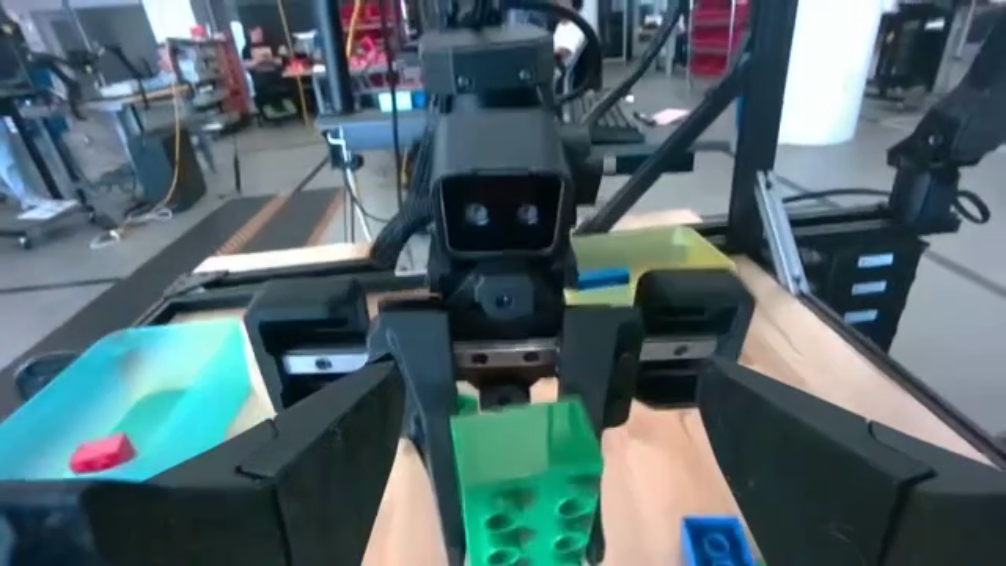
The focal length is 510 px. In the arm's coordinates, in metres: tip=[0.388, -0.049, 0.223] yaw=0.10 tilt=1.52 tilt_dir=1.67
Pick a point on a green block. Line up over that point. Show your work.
Green block: at (525, 472)
Going straight down, the gripper lands at: (557, 446)
Error right in the picture ≈ -0.008 m
Error up in the picture ≈ -0.006 m
Picture right, in the arm's axes = (cos(yaw), sin(yaw)) = (cos(0.10), sin(0.10)) = (0.995, 0.100)
Picture up, in the arm's axes = (-sin(yaw), cos(yaw)) = (-0.100, 0.995)
Move = error right · picture right + error up · picture up = -0.008 · (0.995, 0.100) + (-0.006) · (-0.100, 0.995) = (-0.007, -0.007) m
Goal = tip + move = (0.388, -0.049) + (-0.007, -0.007) = (0.381, -0.056) m
Length of the move = √((-0.007)² + (-0.007)²) = 0.010 m
Lined up already (within 0.02 m)? 0.010 < 0.02, so yes
